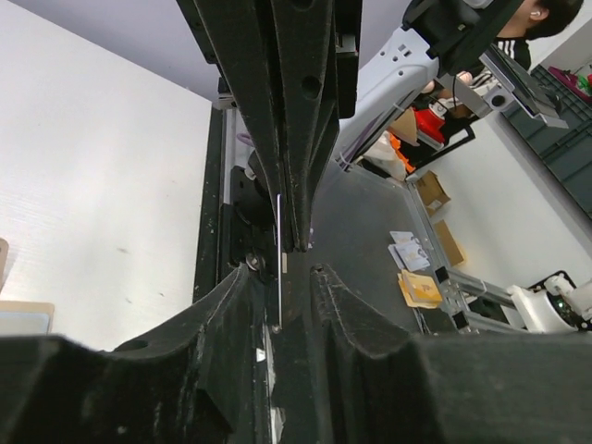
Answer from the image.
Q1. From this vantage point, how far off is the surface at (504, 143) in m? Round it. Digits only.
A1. 2.34

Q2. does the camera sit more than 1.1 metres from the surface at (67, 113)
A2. nope

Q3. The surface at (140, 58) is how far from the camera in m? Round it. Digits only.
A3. 0.65

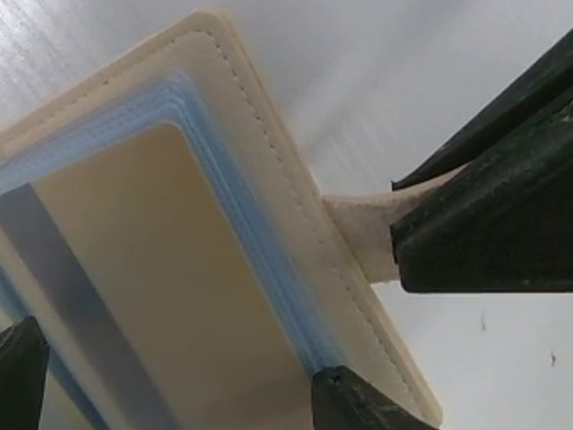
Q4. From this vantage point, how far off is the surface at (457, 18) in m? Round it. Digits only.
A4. 0.22

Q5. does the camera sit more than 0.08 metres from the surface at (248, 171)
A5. yep

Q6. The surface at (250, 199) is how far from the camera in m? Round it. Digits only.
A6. 0.13

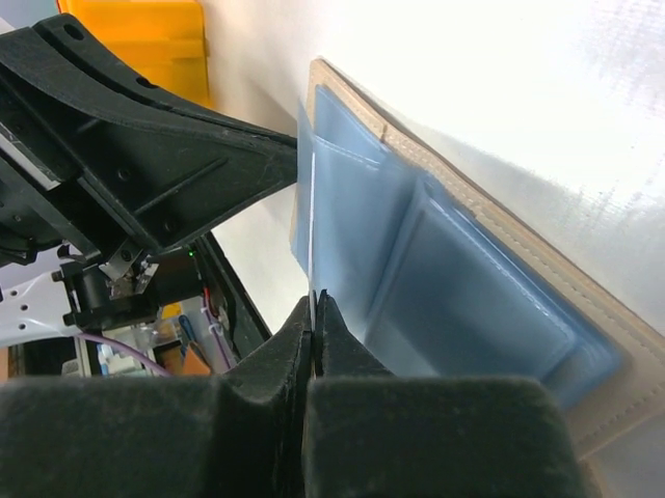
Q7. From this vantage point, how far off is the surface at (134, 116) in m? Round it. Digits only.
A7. 0.16

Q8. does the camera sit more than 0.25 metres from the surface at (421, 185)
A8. nope

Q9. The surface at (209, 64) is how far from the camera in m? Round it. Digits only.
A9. 0.29

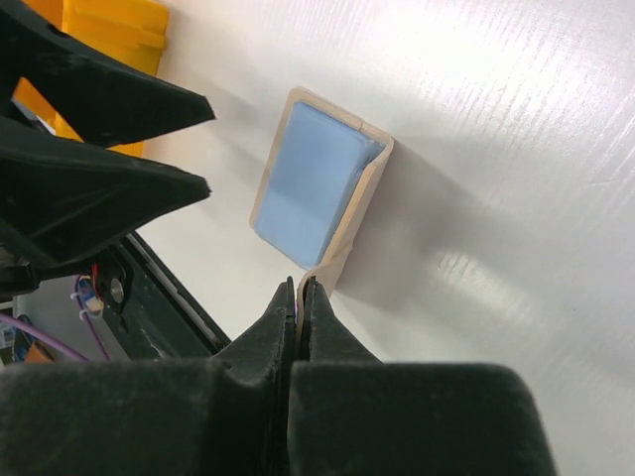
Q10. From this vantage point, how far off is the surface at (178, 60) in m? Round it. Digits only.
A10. 0.33

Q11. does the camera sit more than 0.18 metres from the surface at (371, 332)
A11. yep

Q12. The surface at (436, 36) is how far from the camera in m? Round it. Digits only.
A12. 0.19

